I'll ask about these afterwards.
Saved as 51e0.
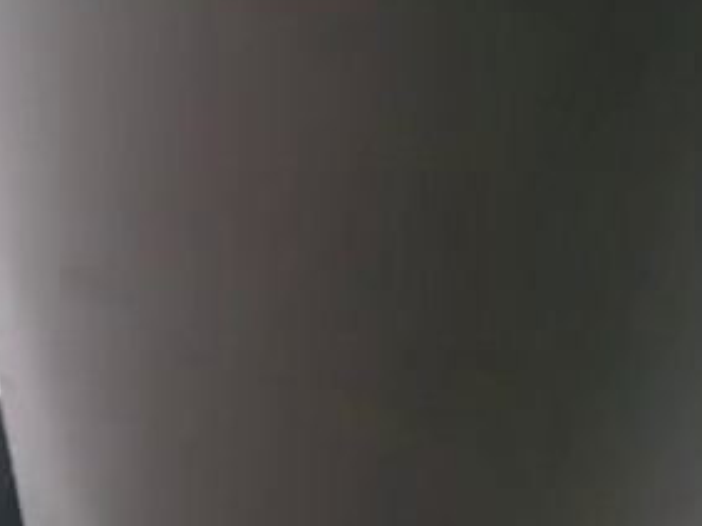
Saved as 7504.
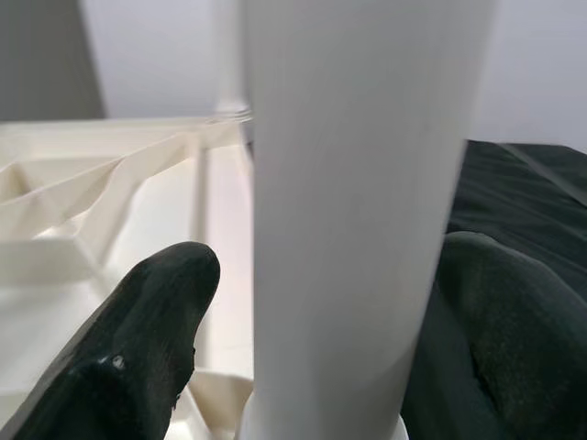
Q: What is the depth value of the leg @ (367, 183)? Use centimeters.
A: 5.9
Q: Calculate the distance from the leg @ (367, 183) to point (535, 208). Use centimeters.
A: 35.0
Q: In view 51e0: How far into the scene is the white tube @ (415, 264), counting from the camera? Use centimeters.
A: 5.1
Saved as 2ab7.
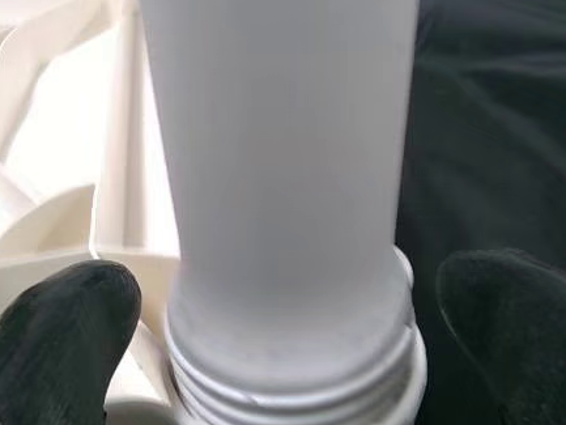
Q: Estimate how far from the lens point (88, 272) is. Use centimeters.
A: 8.7
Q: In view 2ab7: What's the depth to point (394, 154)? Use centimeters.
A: 6.7
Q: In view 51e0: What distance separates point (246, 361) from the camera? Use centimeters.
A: 5.3
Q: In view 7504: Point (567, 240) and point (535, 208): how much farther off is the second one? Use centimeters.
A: 5.8
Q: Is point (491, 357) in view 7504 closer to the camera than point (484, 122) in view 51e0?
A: No.
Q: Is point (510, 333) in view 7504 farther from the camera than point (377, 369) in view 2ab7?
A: No.
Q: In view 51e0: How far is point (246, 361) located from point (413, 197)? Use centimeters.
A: 1.3
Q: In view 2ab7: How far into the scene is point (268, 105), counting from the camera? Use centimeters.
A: 6.3
